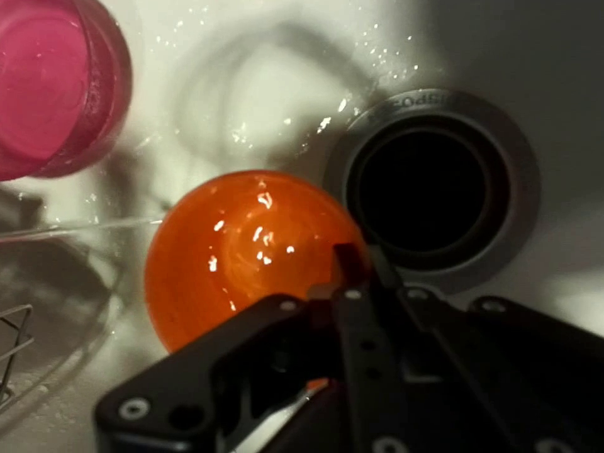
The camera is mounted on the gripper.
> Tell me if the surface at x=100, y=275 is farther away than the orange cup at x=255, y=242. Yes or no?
Yes
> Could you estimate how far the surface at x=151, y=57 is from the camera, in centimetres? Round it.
Around 27 centimetres
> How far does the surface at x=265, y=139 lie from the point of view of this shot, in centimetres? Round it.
Around 27 centimetres
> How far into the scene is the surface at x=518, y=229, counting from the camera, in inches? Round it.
Around 10 inches
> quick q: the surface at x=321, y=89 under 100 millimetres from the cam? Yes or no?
No
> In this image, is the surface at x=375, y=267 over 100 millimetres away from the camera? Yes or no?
Yes
